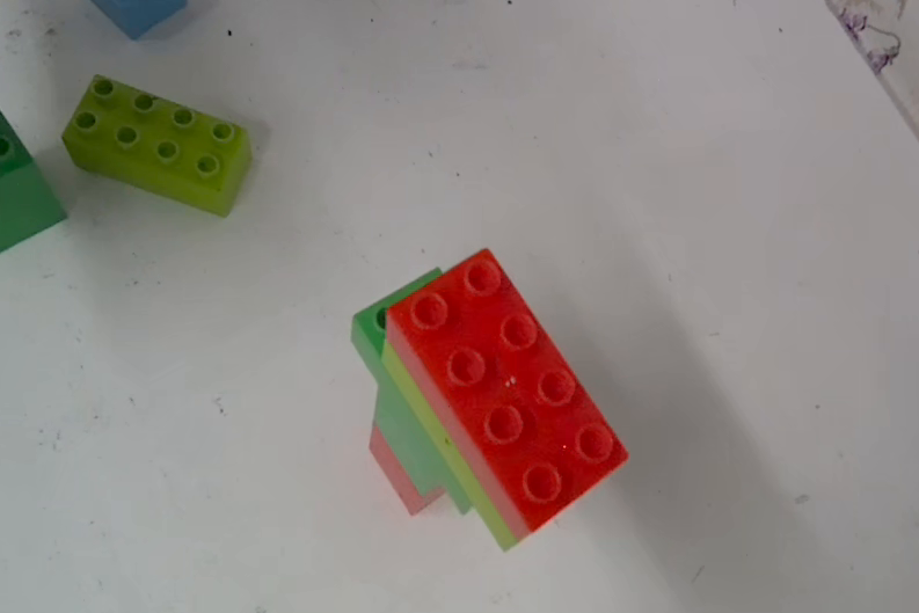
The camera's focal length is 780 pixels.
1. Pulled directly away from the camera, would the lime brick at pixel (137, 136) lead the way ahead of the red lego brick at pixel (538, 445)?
Yes
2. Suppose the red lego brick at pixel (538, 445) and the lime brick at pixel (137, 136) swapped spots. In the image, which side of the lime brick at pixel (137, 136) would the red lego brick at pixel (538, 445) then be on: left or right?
Left
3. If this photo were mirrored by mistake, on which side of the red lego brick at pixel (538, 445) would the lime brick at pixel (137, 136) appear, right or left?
Right
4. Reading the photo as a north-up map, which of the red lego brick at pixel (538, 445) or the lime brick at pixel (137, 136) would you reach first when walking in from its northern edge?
The lime brick
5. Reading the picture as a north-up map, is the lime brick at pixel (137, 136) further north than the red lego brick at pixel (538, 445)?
Yes
